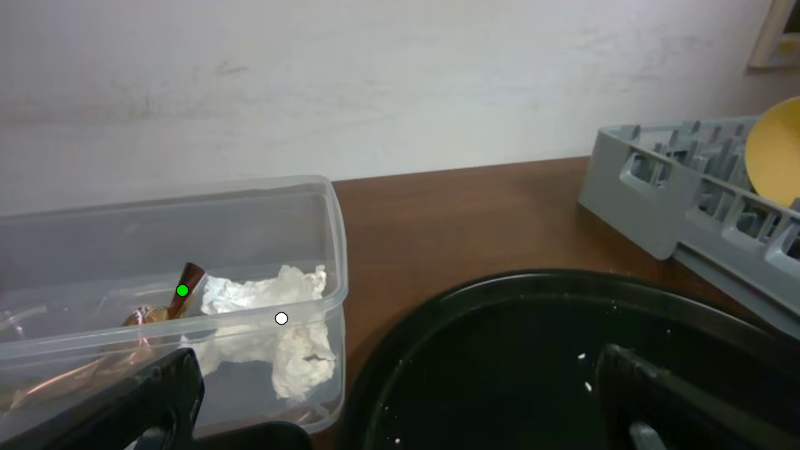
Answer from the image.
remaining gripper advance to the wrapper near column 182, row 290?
203 mm
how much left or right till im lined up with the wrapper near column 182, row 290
left by 180 mm
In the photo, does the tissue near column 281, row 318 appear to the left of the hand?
yep
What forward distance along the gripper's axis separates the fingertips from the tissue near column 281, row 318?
103 mm
